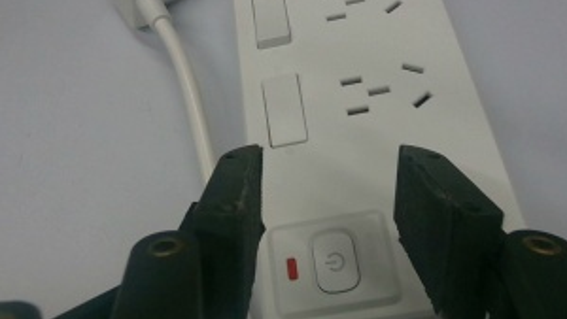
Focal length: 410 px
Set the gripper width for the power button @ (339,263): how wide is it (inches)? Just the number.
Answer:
0.5
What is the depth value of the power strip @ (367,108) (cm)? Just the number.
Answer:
14.7
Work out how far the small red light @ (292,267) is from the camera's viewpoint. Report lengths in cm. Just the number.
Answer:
12.8
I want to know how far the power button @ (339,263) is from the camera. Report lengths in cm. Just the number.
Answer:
12.6
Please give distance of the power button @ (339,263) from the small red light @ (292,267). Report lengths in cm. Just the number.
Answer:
1.5
